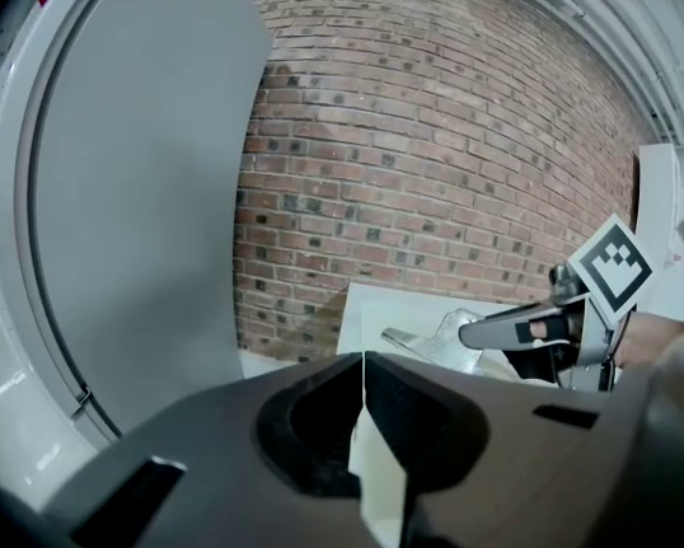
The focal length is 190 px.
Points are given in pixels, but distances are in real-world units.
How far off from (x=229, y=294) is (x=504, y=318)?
2.244 feet

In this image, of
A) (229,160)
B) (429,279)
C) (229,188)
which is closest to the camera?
(229,160)

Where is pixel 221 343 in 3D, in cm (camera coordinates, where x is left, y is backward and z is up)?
(39.4, -57.1, -23.1)

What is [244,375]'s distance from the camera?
0.793 metres

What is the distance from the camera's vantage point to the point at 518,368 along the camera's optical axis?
140 mm

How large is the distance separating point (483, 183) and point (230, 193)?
2.598ft

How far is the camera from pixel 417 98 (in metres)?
0.440

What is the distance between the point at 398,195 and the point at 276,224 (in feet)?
1.306

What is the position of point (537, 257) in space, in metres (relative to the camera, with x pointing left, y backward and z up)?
(-0.782, -0.555, 0.054)

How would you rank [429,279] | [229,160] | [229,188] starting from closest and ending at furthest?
[229,160] → [229,188] → [429,279]

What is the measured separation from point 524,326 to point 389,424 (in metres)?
0.147

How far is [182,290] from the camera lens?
378mm

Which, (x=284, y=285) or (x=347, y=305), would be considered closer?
(x=347, y=305)

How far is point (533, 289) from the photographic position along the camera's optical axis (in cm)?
59.5

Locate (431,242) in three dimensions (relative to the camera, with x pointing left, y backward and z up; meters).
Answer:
(-0.291, -0.580, 0.102)

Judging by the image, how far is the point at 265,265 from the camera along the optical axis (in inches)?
25.40

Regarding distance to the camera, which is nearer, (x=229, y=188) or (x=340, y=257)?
(x=229, y=188)

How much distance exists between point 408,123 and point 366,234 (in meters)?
0.379

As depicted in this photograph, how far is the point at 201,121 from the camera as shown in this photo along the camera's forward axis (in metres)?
0.292

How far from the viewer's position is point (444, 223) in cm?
55.8

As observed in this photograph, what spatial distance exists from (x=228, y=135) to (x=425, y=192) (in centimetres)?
58.3

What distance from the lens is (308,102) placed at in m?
0.474

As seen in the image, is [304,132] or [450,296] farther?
[450,296]
